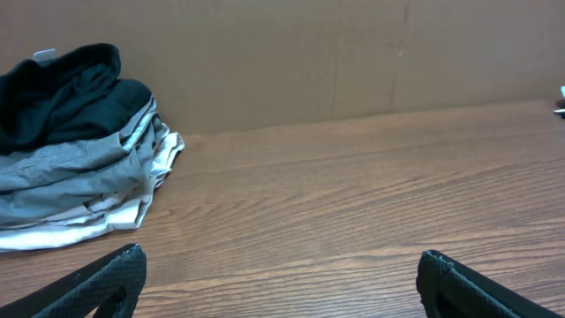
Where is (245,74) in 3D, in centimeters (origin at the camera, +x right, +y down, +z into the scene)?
(-7.3, -16.5, 55.7)

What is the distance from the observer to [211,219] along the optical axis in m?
0.371

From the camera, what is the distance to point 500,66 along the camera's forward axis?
2.180 ft

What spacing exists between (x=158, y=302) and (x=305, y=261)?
0.149 m

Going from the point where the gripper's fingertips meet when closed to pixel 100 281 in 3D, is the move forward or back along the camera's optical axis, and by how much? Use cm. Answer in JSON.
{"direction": "back", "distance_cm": 2.2}

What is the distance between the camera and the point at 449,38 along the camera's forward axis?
605 millimetres

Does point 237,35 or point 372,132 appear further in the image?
point 372,132

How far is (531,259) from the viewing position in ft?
0.973

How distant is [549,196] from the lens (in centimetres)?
38.3

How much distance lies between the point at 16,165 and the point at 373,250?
41.9 centimetres

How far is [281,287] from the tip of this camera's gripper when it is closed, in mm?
206

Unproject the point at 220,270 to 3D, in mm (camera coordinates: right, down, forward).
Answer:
(-66, 117, 301)

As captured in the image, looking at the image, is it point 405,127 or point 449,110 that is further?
point 449,110

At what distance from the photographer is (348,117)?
65.1 cm

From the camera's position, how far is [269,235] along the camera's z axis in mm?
343

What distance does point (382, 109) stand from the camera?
0.660m

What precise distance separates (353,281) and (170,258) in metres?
0.198

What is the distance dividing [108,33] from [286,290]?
1.620 feet

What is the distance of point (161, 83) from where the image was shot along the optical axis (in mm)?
537

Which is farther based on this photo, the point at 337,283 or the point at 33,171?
the point at 33,171

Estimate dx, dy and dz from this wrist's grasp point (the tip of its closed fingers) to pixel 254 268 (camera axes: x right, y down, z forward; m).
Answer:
(-0.029, 0.081, 0.205)

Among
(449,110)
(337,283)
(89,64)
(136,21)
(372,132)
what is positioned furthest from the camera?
(449,110)

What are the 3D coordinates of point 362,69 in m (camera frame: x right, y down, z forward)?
(0.166, -0.189, 0.600)

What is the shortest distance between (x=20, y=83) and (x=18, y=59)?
191 millimetres

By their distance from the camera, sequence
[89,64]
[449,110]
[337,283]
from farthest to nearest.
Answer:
[449,110] > [89,64] > [337,283]

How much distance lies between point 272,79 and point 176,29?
0.194m

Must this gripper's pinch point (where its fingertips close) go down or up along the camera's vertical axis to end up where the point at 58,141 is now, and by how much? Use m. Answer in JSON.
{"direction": "up", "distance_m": 0.057}
